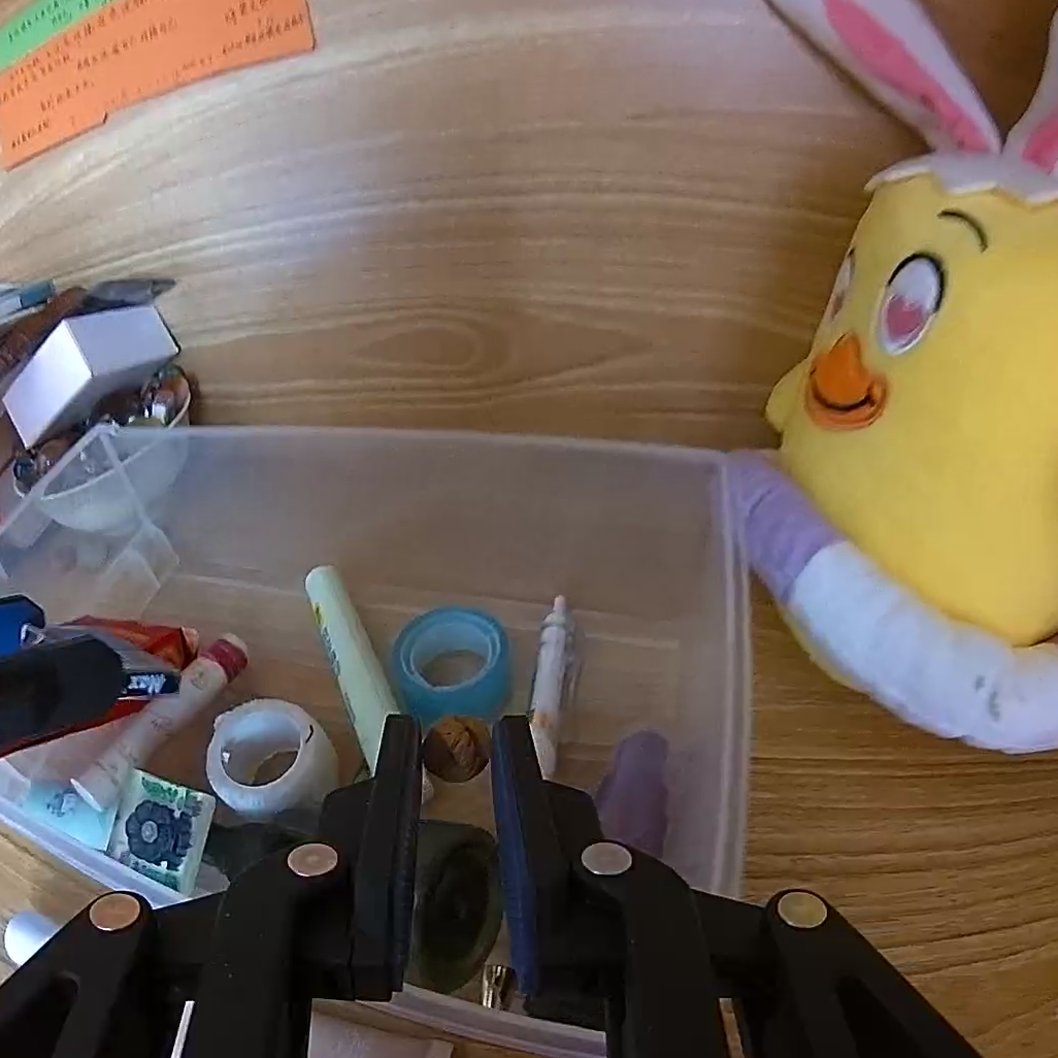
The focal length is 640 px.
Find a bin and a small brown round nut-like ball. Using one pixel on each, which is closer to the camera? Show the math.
Bin: pixel (461, 475), depth ≈ 20.8 cm
Small brown round nut-like ball: pixel (456, 746), depth ≈ 12.7 cm
Depths: 12.7 < 20.8
Answer: small brown round nut-like ball
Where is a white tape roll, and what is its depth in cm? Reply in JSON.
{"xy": [267, 756], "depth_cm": 18.5}
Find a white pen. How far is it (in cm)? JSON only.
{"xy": [551, 671], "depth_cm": 20.5}
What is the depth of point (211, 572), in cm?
27.9
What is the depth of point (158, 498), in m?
0.27
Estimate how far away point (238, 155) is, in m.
0.23
